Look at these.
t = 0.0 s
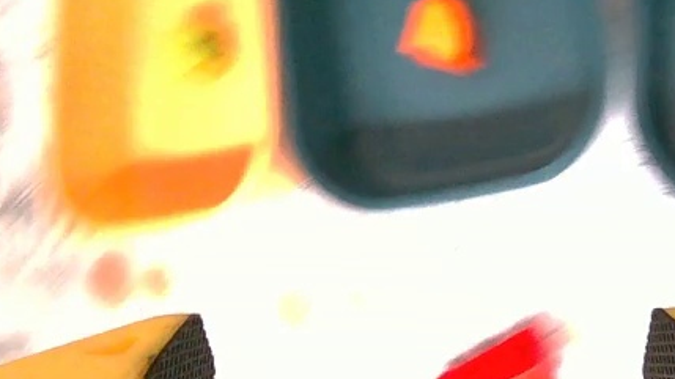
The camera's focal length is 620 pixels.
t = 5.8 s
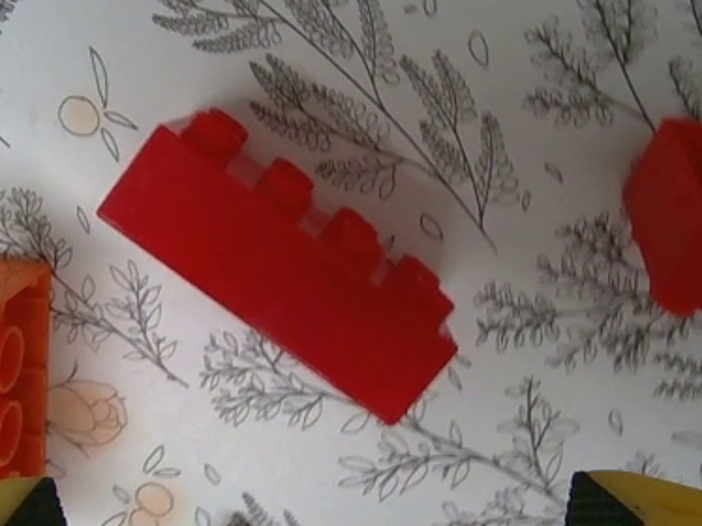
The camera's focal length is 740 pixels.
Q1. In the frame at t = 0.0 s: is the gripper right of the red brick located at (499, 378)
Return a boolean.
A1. false

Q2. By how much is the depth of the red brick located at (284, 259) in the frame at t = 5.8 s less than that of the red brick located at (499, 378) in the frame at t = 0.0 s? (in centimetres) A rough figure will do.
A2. 16 cm

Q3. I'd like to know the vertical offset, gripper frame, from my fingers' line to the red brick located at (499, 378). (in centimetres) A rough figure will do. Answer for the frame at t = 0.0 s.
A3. down: 16 cm

